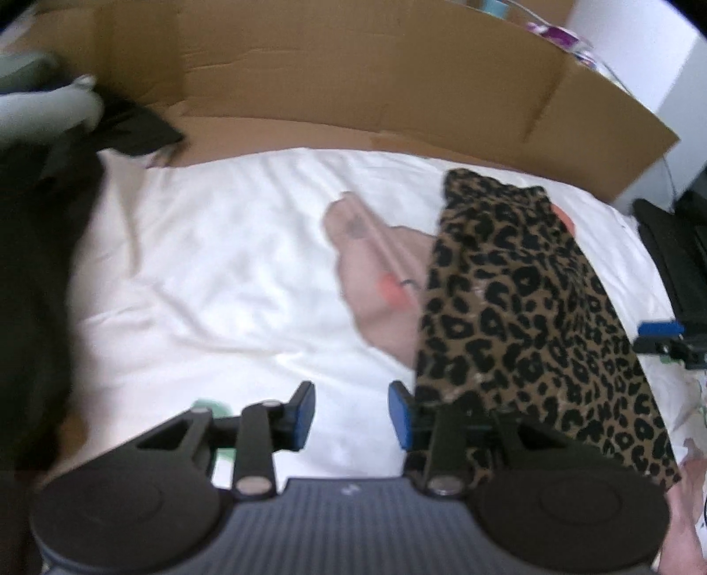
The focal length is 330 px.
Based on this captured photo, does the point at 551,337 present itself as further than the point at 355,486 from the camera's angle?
Yes

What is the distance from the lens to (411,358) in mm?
241

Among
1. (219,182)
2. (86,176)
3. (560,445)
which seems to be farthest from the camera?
(219,182)

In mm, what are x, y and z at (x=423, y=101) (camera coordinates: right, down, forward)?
(97, -271, 362)

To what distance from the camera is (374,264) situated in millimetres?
274

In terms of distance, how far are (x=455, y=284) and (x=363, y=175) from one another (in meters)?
0.163

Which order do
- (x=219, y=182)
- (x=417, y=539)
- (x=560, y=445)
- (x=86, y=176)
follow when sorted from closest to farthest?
1. (x=417, y=539)
2. (x=560, y=445)
3. (x=86, y=176)
4. (x=219, y=182)

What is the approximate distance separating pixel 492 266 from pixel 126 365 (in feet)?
1.016

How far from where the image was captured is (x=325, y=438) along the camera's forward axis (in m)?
0.207

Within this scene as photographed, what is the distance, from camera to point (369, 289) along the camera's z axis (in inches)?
10.35

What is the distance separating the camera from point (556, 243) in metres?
0.289

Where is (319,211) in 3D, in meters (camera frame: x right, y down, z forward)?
(-0.029, -0.089, 0.297)

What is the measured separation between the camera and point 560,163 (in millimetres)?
388

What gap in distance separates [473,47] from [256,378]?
1.398 ft

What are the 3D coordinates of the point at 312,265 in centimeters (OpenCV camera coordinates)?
(-3.1, -3.4, 26.7)

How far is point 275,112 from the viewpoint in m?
0.394

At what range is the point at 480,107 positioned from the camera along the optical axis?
352 millimetres

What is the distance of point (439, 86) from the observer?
0.338 meters

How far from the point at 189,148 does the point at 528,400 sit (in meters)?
0.471

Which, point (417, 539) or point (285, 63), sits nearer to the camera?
point (417, 539)

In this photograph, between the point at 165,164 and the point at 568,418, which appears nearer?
the point at 568,418

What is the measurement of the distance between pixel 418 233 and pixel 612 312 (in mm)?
243

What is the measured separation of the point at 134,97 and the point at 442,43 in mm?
449
